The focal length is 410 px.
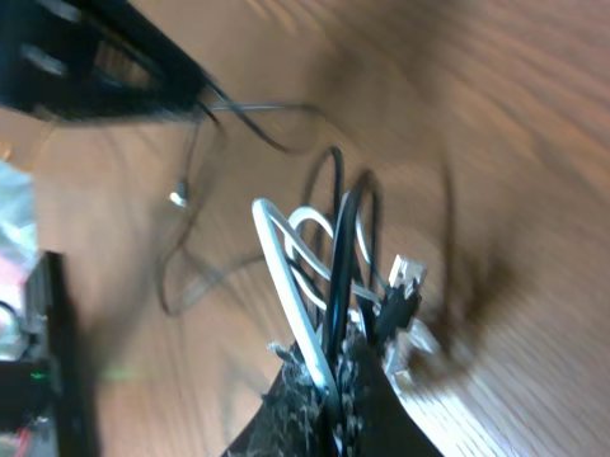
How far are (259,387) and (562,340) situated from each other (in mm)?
173

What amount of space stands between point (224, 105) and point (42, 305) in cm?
30.1

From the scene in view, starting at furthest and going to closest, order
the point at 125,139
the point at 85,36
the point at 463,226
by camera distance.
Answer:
the point at 125,139 → the point at 463,226 → the point at 85,36

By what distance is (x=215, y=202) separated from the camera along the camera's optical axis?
1.173 ft

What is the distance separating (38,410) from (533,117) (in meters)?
0.446

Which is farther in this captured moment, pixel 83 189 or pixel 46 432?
pixel 83 189

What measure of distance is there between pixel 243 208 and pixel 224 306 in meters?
0.077

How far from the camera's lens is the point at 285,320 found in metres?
0.264

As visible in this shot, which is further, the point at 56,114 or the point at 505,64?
the point at 505,64

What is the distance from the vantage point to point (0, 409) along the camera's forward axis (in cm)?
35.3

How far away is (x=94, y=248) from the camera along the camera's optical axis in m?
0.488

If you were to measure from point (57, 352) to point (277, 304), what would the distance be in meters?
0.278

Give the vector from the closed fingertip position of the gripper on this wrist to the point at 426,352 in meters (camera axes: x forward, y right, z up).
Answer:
(0.104, 0.056, -0.026)

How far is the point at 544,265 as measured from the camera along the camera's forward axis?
0.583ft

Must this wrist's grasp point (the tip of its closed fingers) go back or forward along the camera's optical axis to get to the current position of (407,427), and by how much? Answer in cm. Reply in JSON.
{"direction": "back", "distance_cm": 3.7}

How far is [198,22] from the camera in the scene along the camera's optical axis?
1.678 feet

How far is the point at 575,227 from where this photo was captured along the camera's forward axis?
0.175 m

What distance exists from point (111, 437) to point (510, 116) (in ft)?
1.240

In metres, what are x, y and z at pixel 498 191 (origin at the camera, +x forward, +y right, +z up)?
(0.202, 0.097, 0.019)

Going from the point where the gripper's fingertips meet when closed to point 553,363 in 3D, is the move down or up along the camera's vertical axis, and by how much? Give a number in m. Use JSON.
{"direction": "down", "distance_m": 0.021}

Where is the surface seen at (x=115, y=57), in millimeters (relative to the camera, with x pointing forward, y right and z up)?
(169, -77, 69)

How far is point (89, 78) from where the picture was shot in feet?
0.549

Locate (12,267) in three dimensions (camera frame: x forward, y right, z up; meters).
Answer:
(0.919, -0.638, -0.085)

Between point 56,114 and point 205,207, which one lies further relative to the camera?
point 205,207

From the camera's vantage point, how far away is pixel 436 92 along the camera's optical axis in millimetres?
246

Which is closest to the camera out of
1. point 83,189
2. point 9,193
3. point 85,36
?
point 85,36

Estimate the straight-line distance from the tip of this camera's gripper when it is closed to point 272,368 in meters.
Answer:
0.173
